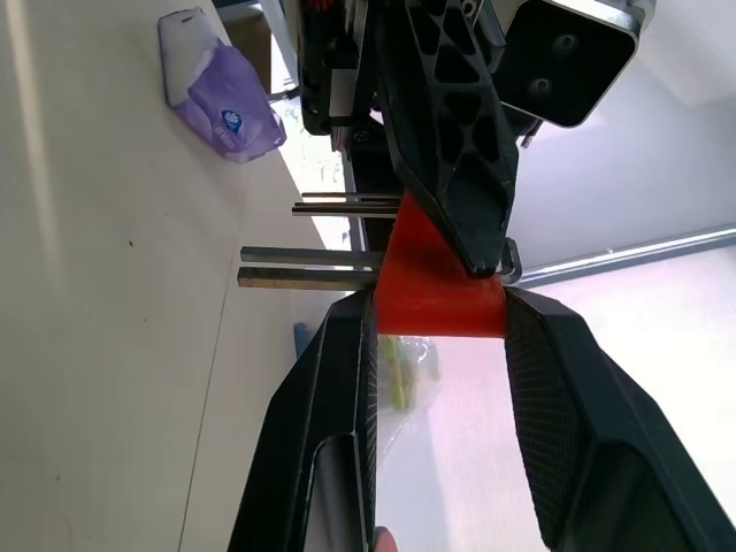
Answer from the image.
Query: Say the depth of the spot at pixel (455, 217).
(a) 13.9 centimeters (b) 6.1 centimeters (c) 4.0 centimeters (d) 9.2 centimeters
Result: d
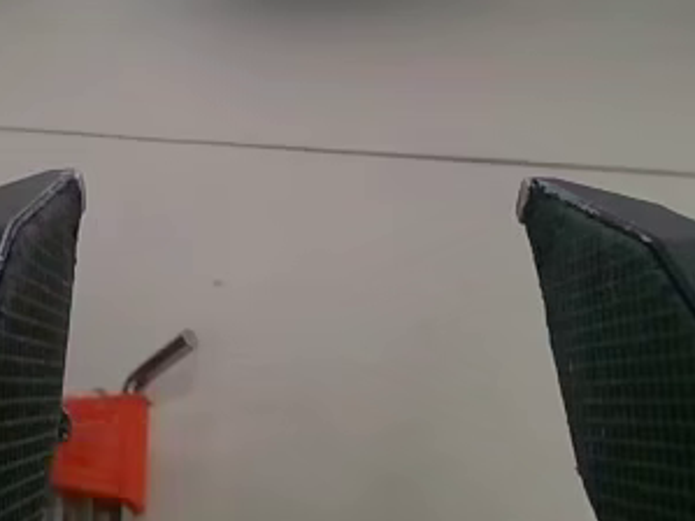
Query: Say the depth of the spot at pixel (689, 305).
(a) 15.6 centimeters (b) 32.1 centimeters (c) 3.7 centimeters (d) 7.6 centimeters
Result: d
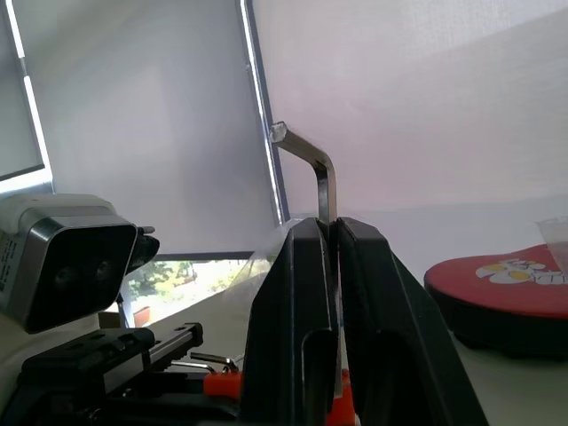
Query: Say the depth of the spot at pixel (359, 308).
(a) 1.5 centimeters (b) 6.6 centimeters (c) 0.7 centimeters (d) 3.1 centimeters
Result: b
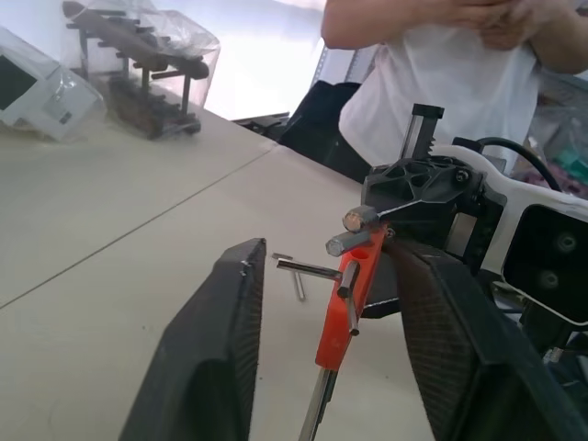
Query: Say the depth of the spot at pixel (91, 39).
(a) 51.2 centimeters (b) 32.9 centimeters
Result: a
